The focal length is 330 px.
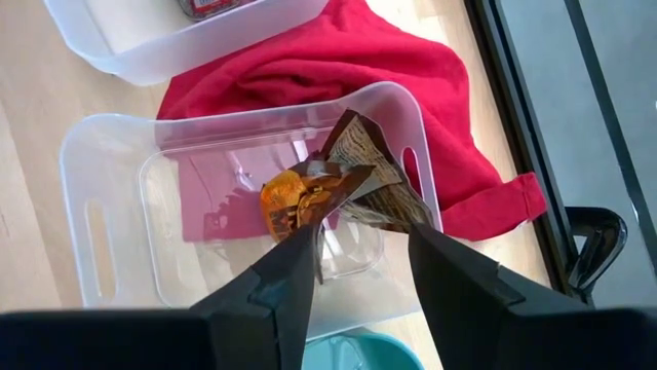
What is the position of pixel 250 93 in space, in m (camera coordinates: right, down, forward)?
(-0.052, -0.063, 0.228)

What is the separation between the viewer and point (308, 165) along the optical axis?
191 millimetres

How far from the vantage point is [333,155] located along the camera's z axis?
7.97 inches

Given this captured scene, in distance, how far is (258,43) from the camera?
22.9cm

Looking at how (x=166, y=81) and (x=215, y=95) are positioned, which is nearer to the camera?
(x=215, y=95)

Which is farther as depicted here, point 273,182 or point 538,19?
point 538,19

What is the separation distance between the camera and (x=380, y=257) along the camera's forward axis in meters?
0.278

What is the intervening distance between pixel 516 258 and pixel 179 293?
290mm

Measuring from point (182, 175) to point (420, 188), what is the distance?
17.4cm

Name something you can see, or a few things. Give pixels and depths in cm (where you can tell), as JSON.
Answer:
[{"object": "brown-amber packet", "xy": [308, 194], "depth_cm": 18.5}, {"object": "clear bin", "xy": [112, 175]}]

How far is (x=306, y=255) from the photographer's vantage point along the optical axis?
0.286 feet

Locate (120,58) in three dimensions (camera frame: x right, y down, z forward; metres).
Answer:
(-0.118, -0.073, 0.190)

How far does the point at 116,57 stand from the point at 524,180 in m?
0.278

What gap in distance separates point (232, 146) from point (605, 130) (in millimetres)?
1743

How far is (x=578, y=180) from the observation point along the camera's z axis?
1372 mm

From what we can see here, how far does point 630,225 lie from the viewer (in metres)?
1.410

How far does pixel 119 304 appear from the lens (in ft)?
0.771

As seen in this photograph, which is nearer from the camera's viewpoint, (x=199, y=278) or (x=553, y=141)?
(x=199, y=278)
